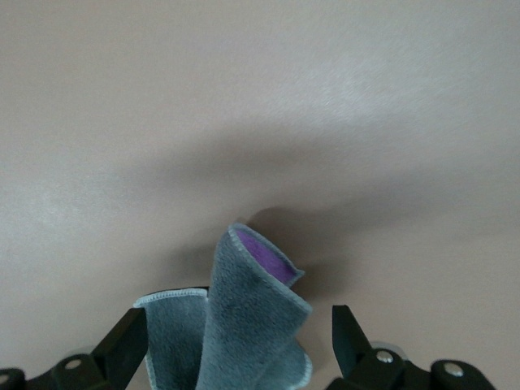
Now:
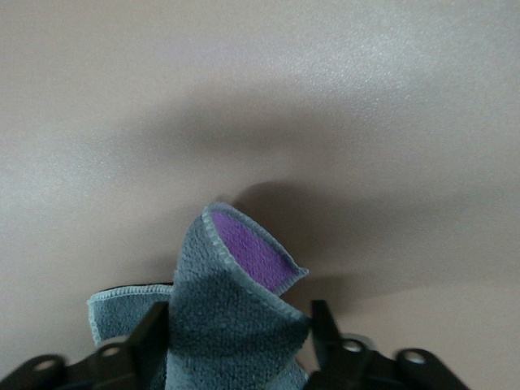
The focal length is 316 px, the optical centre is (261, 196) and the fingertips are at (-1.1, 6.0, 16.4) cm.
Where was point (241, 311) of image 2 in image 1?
[259, 294]
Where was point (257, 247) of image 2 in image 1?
[266, 256]
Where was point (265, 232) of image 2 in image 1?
[271, 244]
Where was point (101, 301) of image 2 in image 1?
[145, 303]
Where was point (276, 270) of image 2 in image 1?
[280, 273]
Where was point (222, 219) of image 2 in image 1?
[242, 232]
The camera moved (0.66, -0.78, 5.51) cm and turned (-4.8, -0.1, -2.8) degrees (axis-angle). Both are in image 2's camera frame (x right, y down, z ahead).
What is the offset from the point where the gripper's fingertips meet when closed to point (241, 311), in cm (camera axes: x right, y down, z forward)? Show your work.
Match in image 1: (259, 294)
Lens distortion: small
Without the rotation = (259, 294) rotated by (4.8, 0.1, 2.8) degrees = (256, 265)
Shift in y = 265 − 311 = -46 px
Pixels from centre = 265 − 196 = 69 px
Depth = (focal length × move down − pixels from centre × move ahead) / shift = (316 × (-0.78) − 69 × 5.51) / (-46) = (-246.48 − 380.19) / (-46) = -626.67 / (-46) = 13.6 cm
Right of the camera = (x − centre x) × depth / focal length = (241 − 261) × 13.6 / 316 = -0.9 cm
Down from the camera = (y − centre y) × depth / focal length = (311 − 196) × 13.6 / 316 = 4.9 cm
Offset = (right, down, depth) − fingertips = (-0.9, 4.9, 13.6) − (-1.1, 6.0, 16.4) = (0.2, -1.1, -2.8) cm
Would closing now pinch that exact spot? maybe
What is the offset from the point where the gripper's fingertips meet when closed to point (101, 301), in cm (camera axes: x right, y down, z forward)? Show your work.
Match in image 1: (145, 303)
Lens distortion: small
Without the rotation = (145, 303) rotated by (4.8, 0.1, 2.8) degrees = (144, 269)
Shift in x = 144 − 101 = 43 px
Pixels from centre = 144 − 261 = -117 px
Depth = (focal length × move right − pixels from centre × move ahead) / shift = (316 × 0.66 − (-117) × 5.51) / 43 = (208.56 − (-644.67)) / 43 = 853.23 / 43 = 19.8 cm
Right of the camera ≈ -10.2 cm
Down from the camera ≈ 6.7 cm
Offset = (right, down, depth) − fingertips = (-10.2, 6.7, 19.8) − (-1.1, 6.0, 16.4) = (-9.1, 0.7, 3.4) cm
Would closing now pinch that exact spot? no
